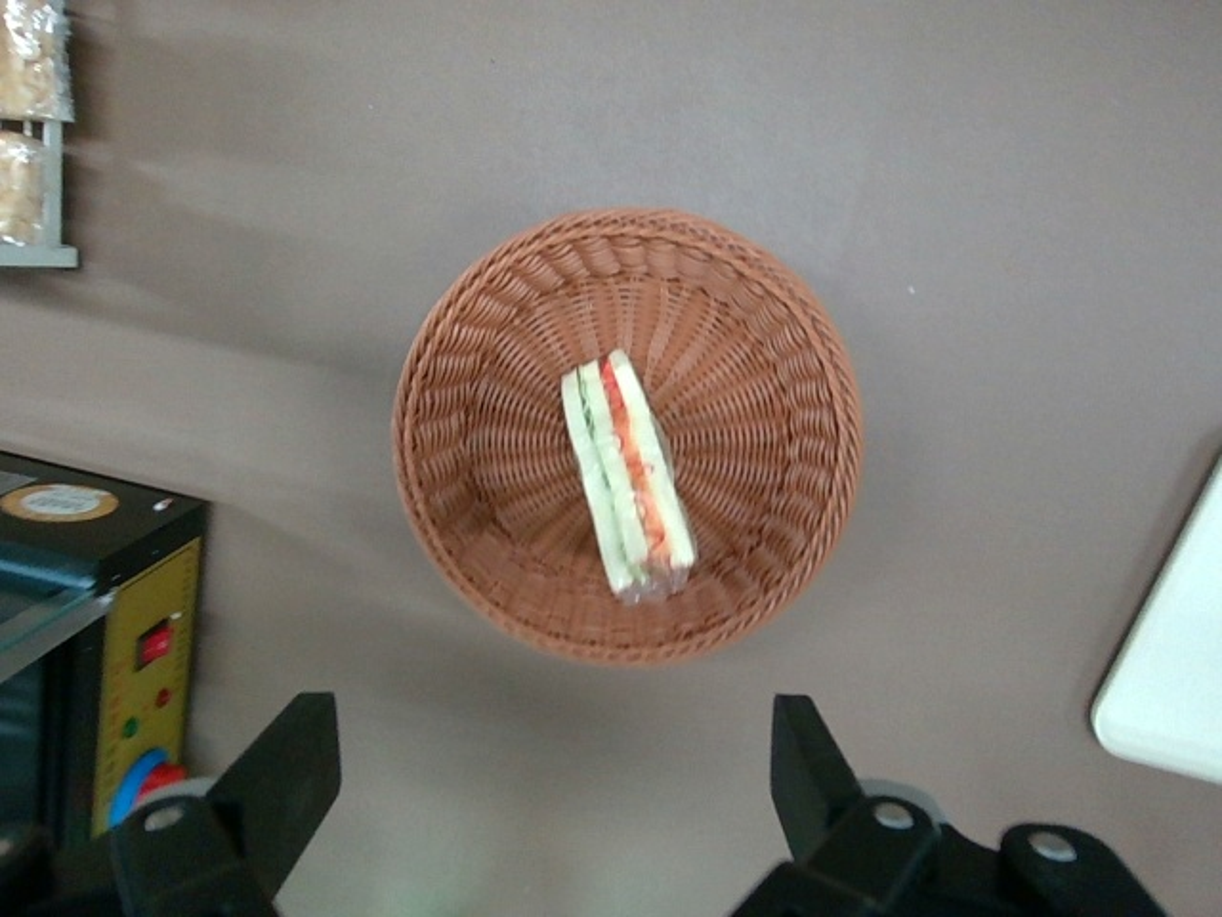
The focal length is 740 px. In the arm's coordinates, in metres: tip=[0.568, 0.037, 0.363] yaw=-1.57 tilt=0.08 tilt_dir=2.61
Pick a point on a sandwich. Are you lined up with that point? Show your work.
Sandwich: at (629, 480)
Where the gripper would land: (612, 443)
Offset right in the image ≈ 0.010 m
Offset up in the image ≈ -0.019 m
Image right, in the arm's axes = (cos(yaw), sin(yaw)) = (cos(-1.57), sin(-1.57)) = (0.001, -1.000)
Image up, in the arm's axes = (-sin(yaw), cos(yaw)) = (1.000, 0.001)
Move = offset right × image right + offset up × image up = 0.010 × (0.001, -1.000) + (-0.019) × (1.000, 0.001) = (-0.019, -0.010) m
New position = tip + move = (0.568, 0.037) + (-0.019, -0.010) = (0.549, 0.027) m
Distance to move = √((-0.019)² + (-0.010)²) = 0.021 m
Lined up (within 0.02 m)? 0.021 ≥ 0.02, so no
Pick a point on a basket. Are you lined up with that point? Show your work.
Basket: at (461, 325)
Where the gripper would land: (612, 443)
Offset right in the image ≈ -0.095 m
Offset up in the image ≈ 0.068 m
Image right, in the arm's axes = (cos(yaw), sin(yaw)) = (cos(-1.57), sin(-1.57)) = (0.001, -1.000)
Image up, in the arm's axes = (-sin(yaw), cos(yaw)) = (1.000, 0.001)
Move = offset right × image right + offset up × image up = -0.095 × (0.001, -1.000) + 0.068 × (1.000, 0.001) = (0.068, 0.095) m
New position = tip + move = (0.568, 0.037) + (0.068, 0.095) = (0.636, 0.132) m
Distance to move = √(0.068² + 0.095²) = 0.117 m
Lined up (within 0.02 m)? 0.117 ≥ 0.02, so no
